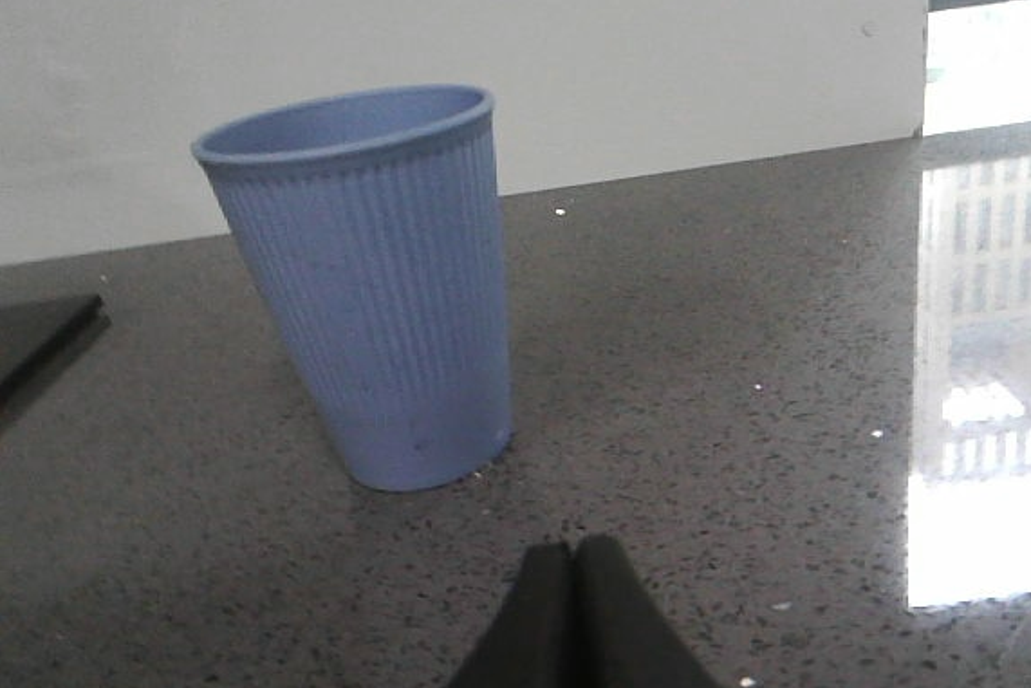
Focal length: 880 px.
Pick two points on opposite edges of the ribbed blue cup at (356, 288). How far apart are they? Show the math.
Real size ≈ 12.3 cm
Endpoints: (340, 96), (373, 487)
Apparent size = √((373 - 340)² + (487 - 96)²) = 392 px
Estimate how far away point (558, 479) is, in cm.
26.7
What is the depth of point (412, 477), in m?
0.268
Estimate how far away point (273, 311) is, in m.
0.249
